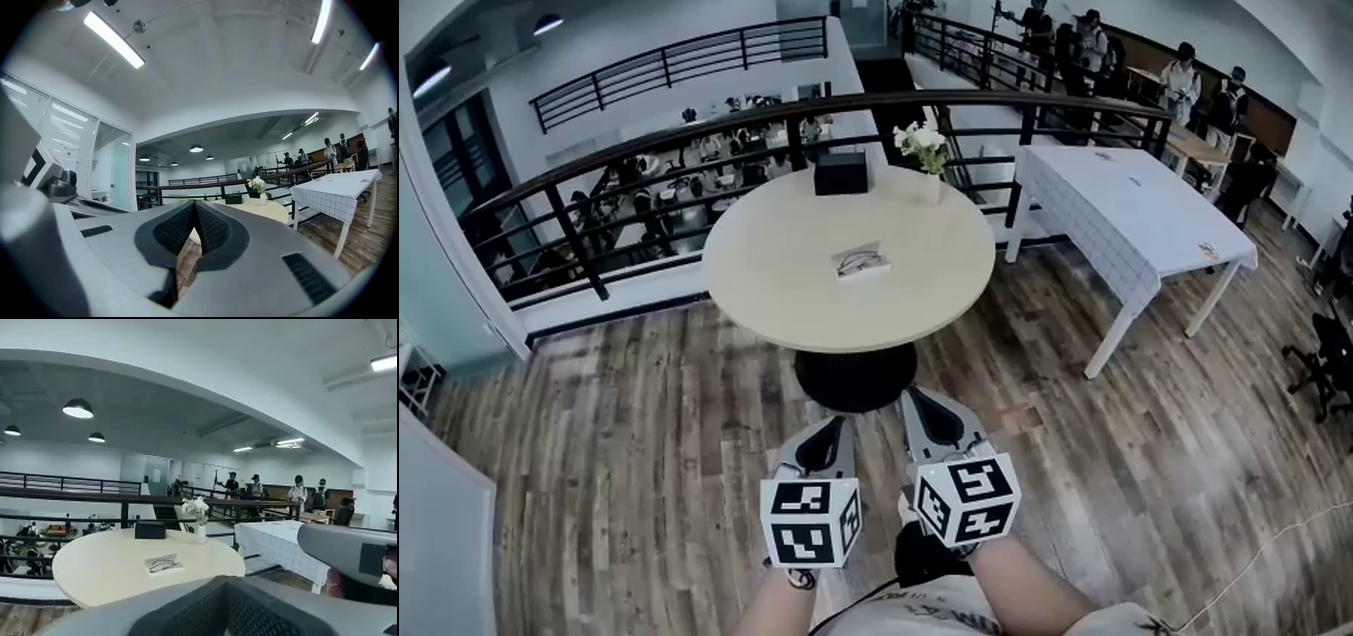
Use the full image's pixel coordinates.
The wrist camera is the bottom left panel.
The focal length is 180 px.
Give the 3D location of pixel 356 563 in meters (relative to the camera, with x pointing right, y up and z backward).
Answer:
(0.107, -0.059, -0.086)

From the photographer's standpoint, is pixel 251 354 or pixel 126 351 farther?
pixel 251 354

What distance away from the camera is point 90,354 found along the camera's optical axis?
117.2cm

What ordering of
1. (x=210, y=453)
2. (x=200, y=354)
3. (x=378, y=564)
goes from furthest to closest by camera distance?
(x=210, y=453), (x=200, y=354), (x=378, y=564)

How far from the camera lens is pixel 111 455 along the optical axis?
5.57 metres

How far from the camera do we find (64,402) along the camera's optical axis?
4.23 meters

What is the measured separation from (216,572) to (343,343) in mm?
3255

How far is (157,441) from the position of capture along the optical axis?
5.96m

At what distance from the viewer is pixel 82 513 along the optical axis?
526.2 centimetres

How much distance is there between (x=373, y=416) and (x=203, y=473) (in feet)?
18.26

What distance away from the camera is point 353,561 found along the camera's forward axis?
0.09 metres

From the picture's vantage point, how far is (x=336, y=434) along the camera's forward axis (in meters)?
2.84

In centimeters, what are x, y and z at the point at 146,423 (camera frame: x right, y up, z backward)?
(-170.2, 174.8, -571.5)

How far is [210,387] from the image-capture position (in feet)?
5.34

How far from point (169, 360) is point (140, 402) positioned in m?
3.46

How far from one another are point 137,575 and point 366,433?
5801 mm

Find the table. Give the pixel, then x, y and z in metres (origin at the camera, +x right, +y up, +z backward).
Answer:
(100, 574), at (-0.409, -0.382, -0.636)

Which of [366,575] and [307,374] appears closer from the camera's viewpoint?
[366,575]
